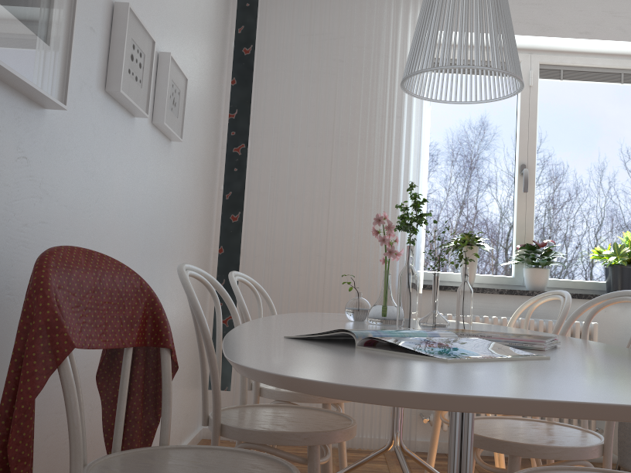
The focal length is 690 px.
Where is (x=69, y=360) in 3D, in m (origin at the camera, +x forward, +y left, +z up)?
(1.28, 0.45, -0.23)

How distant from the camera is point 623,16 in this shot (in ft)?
13.2

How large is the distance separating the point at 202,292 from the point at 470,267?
152 cm

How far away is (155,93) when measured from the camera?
2552 mm

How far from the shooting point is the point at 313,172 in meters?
3.94

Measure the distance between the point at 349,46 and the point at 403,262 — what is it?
1.29 meters

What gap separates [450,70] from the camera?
14.0ft

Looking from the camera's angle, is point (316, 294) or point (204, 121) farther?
point (316, 294)

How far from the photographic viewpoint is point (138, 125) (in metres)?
2.37

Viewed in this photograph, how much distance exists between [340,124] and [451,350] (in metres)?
2.97

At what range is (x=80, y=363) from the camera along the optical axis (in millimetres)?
1969

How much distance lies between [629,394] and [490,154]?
11.9 ft

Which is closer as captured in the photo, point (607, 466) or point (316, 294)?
point (607, 466)

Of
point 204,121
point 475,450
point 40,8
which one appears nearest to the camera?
point 40,8

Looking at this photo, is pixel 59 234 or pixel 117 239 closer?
pixel 59 234

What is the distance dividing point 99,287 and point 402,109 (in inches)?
111

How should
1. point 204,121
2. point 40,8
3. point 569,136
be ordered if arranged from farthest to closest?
point 569,136, point 204,121, point 40,8

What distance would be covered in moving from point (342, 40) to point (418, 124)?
67 centimetres

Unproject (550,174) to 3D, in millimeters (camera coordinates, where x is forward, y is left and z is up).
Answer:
(4216, -1464, 387)

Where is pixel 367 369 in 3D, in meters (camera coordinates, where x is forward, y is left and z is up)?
(0.84, -0.06, -0.16)

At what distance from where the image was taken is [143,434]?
1.59m

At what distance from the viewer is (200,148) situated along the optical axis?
135 inches

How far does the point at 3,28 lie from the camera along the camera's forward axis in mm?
1317
